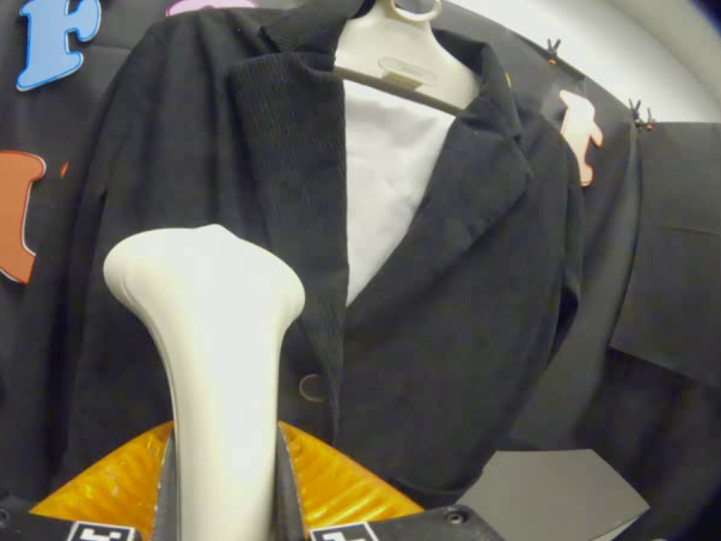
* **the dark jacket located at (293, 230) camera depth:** 8.6 inches.
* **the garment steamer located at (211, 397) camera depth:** 4.4 inches.
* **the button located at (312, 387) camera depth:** 9.2 inches.
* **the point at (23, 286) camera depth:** 21.1 inches.
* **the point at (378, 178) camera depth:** 10.0 inches.
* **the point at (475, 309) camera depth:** 10.7 inches.
